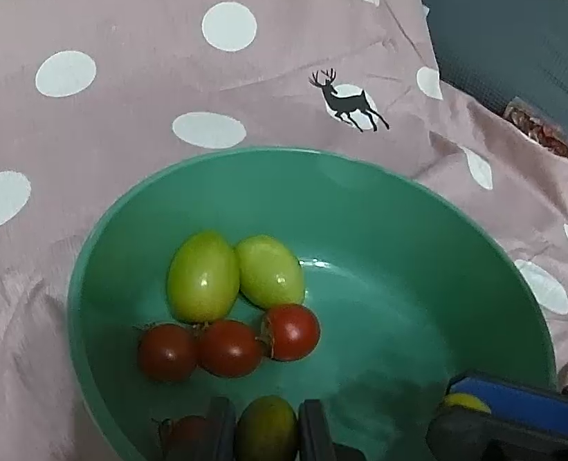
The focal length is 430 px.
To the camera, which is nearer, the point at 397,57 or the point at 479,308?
the point at 479,308

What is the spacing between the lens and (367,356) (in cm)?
23.3

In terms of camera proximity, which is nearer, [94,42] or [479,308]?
[479,308]

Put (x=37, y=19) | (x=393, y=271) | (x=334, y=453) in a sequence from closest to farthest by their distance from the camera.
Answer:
(x=334, y=453)
(x=393, y=271)
(x=37, y=19)

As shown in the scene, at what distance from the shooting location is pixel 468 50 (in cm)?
59.7

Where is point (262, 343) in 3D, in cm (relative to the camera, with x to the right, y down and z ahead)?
(-1.1, 5.7, 20.8)

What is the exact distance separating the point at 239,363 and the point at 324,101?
388 mm

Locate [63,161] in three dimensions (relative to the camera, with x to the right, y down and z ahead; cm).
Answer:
(-18.2, -6.4, 31.9)

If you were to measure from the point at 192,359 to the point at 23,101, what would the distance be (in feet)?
1.15

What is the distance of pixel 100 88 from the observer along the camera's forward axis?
0.41 meters

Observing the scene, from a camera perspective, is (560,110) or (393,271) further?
(560,110)

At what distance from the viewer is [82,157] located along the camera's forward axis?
32.7 cm

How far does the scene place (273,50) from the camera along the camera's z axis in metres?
0.50

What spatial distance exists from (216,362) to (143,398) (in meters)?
0.04

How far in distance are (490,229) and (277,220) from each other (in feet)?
0.85

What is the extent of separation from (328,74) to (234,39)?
0.412 feet

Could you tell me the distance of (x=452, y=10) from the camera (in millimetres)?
629

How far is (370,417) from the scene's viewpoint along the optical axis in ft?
0.67

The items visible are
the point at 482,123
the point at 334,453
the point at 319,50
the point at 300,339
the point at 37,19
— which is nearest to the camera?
the point at 334,453

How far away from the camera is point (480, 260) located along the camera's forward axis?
21.6cm

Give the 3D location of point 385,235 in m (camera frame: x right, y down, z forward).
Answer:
(0.062, 0.002, 0.256)

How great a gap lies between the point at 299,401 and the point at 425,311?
0.326ft

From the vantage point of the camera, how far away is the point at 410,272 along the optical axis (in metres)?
0.26
